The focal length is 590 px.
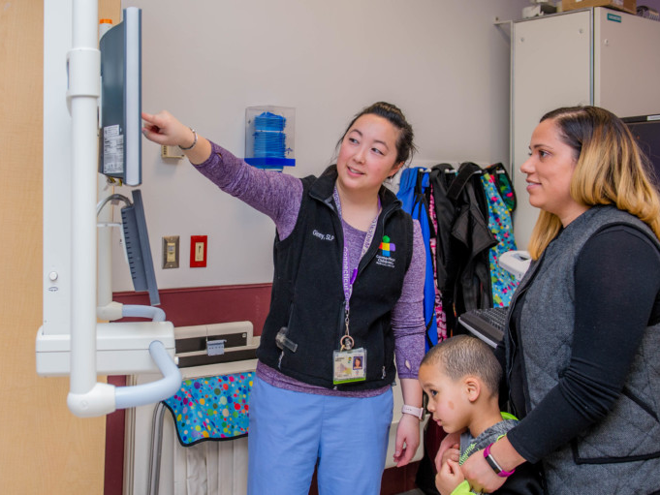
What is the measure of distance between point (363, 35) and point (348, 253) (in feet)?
5.31

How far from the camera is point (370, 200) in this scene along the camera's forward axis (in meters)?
1.70

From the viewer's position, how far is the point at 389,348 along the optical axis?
1.70 meters

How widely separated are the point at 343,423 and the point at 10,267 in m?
0.94

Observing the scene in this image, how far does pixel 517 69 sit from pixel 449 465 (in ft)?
8.26

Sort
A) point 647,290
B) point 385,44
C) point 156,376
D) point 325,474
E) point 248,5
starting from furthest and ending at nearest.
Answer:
1. point 385,44
2. point 248,5
3. point 156,376
4. point 325,474
5. point 647,290

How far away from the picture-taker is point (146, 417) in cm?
206

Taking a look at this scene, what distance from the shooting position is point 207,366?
222 centimetres

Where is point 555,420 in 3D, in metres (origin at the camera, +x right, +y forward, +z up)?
(0.42, 1.09, -0.32)

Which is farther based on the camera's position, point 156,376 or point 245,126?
point 245,126

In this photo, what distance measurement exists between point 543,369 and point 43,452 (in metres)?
1.29

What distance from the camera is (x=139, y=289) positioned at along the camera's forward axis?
0.99m

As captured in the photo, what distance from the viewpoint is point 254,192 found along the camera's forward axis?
1.49 m

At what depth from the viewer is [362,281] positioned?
160 centimetres

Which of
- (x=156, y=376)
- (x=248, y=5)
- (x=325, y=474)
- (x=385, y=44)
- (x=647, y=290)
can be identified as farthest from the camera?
(x=385, y=44)

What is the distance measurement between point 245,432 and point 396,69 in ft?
6.23

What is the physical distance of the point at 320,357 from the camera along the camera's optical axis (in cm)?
154

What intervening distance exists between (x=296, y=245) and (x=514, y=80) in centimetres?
218

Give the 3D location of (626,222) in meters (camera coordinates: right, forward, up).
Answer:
(0.55, 1.09, 0.05)

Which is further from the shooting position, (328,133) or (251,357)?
(328,133)

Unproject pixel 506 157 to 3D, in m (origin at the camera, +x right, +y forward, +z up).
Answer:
(1.03, 3.43, 0.52)

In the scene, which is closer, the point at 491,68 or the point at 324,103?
the point at 324,103

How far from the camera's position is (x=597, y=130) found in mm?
1176
